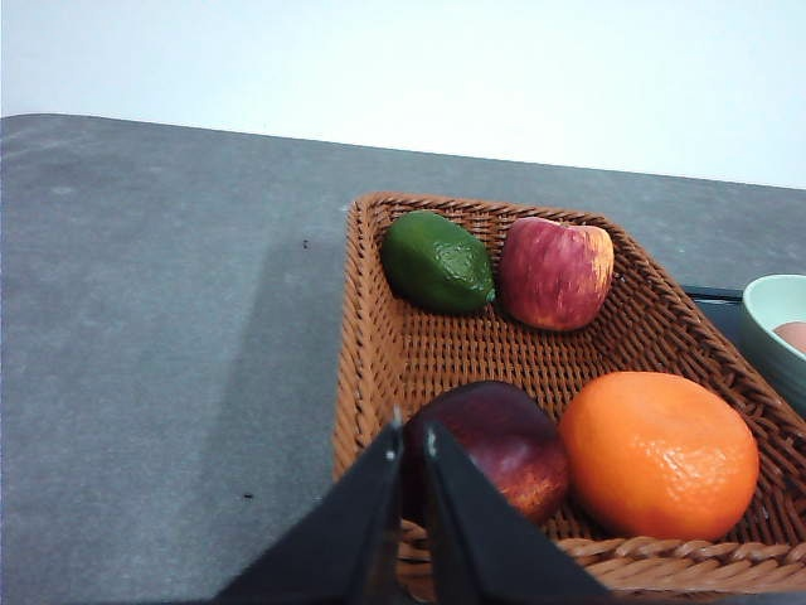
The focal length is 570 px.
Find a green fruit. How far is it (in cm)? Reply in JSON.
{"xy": [435, 264], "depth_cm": 35.0}
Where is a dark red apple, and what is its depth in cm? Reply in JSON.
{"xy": [556, 267], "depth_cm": 33.6}
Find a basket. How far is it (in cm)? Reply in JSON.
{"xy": [407, 353], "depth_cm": 33.7}
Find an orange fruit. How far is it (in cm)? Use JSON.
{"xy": [661, 454], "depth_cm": 21.2}
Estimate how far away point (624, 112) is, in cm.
71.5
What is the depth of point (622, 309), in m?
0.363
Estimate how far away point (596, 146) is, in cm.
73.5
